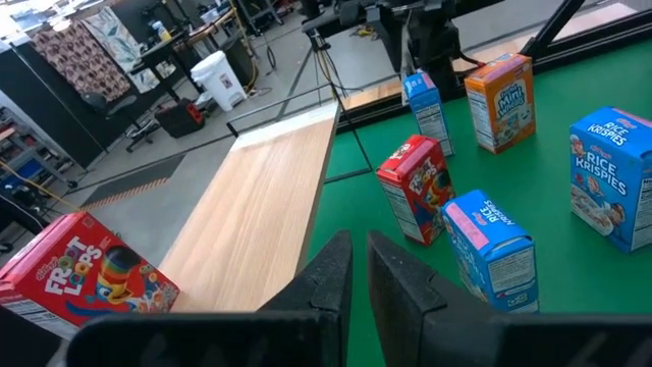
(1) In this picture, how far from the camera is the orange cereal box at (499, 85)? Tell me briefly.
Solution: Depth: 17.1 in.
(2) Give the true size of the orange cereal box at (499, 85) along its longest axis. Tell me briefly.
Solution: Approximately 5.0 in.
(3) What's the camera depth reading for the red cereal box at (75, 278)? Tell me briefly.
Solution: Depth: 10.0 in.
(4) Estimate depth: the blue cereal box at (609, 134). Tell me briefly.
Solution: Around 11.0 in.
